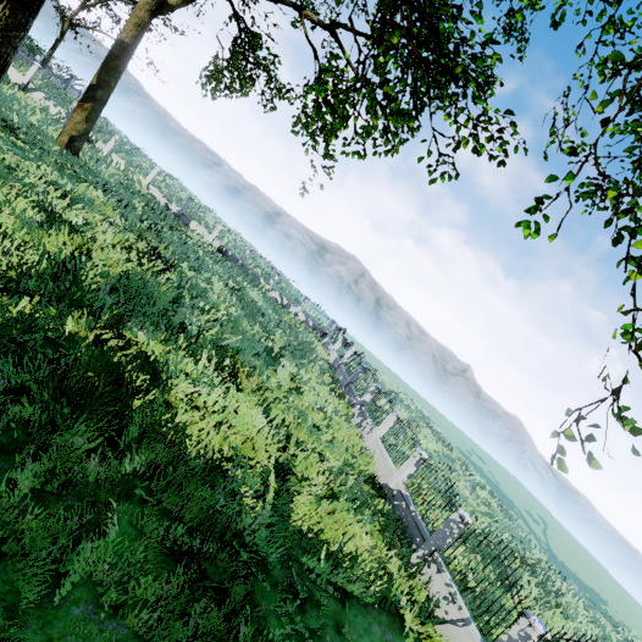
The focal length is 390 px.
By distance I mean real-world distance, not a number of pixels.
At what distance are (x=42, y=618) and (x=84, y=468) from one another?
6.30 feet

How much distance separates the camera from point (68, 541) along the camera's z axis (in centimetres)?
500

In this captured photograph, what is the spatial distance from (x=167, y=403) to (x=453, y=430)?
64.8 m

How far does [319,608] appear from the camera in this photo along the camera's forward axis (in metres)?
7.15

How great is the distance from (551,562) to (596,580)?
64.7 ft

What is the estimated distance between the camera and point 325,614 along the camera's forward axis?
712 centimetres

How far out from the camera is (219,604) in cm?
574

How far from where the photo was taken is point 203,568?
19.7ft

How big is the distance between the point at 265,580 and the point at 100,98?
2508 cm

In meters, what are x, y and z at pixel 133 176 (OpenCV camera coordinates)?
(-13.86, -10.68, 29.82)

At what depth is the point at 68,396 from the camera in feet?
22.9

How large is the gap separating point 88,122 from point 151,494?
75.8ft

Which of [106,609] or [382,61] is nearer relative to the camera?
[106,609]

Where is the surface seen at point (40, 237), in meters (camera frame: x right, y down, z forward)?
(-7.18, -2.13, 10.36)

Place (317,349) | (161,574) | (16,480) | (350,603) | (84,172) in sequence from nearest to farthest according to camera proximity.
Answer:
1. (16,480)
2. (161,574)
3. (350,603)
4. (84,172)
5. (317,349)

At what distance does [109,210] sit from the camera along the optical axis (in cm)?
1836

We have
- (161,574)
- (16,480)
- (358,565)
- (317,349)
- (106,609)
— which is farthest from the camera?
(317,349)

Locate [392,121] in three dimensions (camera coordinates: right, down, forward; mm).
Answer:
(1824, -5025, 9976)

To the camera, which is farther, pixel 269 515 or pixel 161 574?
pixel 269 515

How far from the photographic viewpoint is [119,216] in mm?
18146

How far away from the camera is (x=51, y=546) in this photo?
15.1ft

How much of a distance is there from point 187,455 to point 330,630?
4095 mm

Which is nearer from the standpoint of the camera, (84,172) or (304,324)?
(84,172)
